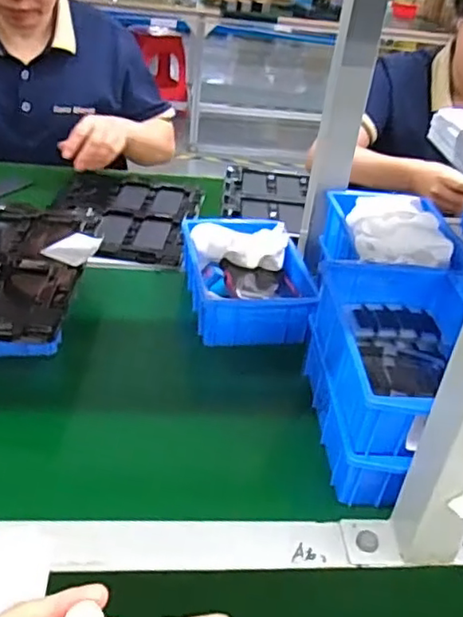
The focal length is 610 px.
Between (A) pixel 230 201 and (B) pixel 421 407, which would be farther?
(A) pixel 230 201

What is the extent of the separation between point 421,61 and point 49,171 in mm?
739

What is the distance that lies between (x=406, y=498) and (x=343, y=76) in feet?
1.601

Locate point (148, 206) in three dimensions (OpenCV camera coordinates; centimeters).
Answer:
(-13.1, -16.2, 97.3)

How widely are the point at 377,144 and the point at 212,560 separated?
998 mm

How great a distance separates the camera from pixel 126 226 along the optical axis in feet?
2.957

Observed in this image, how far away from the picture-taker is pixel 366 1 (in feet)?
2.185

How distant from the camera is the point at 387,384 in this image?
20.16 inches

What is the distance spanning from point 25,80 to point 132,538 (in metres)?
0.886

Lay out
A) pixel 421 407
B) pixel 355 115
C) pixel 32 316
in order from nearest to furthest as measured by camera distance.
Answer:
pixel 421 407 → pixel 32 316 → pixel 355 115

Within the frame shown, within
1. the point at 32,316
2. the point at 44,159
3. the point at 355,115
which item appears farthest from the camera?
the point at 44,159

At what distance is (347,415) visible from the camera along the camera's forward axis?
49.0 cm

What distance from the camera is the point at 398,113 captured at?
1209 mm

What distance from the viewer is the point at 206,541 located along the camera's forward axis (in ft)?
1.554

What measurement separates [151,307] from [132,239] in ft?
0.348

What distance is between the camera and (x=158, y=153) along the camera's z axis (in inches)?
48.46

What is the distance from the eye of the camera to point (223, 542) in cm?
47.4

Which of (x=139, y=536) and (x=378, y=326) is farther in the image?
(x=378, y=326)

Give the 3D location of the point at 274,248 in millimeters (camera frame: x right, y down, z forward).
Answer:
(54, -75, 768)

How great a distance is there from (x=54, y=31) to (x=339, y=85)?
1.969ft

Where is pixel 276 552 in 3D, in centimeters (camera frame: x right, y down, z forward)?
(3.4, 18.7, 46.7)

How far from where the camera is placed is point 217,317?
0.660m

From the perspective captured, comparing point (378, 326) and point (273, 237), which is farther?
point (273, 237)
